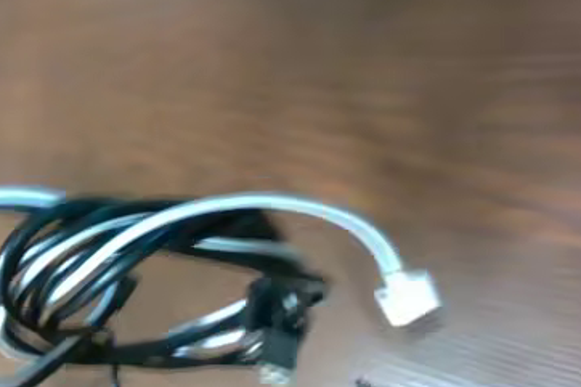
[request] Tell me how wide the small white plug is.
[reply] The small white plug: about 3 centimetres.
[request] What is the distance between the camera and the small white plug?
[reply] About 29 centimetres from the camera.
